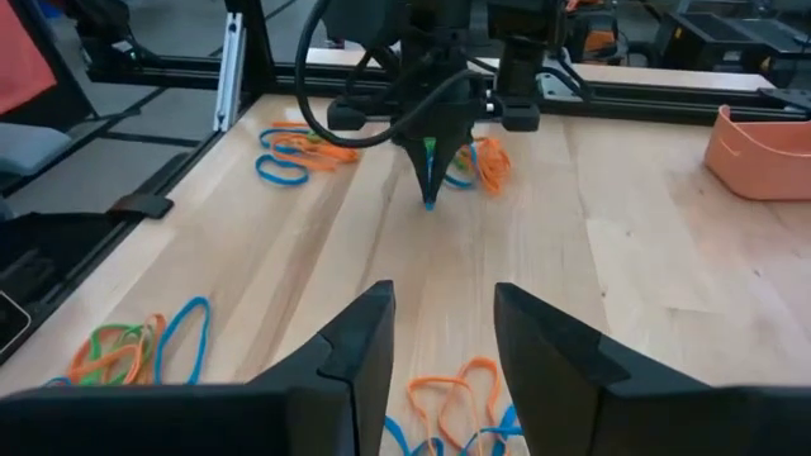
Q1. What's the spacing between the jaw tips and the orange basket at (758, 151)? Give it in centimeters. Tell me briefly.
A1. I'd put it at 42.4 cm.

